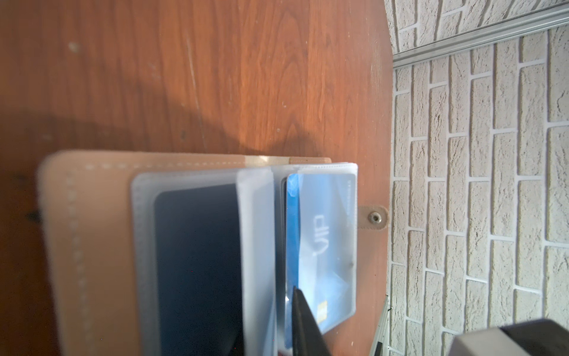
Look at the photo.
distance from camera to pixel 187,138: 72 mm
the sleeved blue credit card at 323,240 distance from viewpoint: 116 mm
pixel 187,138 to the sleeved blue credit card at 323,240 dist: 87 mm
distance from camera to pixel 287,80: 126 mm
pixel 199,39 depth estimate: 76 mm
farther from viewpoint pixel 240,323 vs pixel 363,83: pixel 363,83
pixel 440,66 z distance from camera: 607 mm
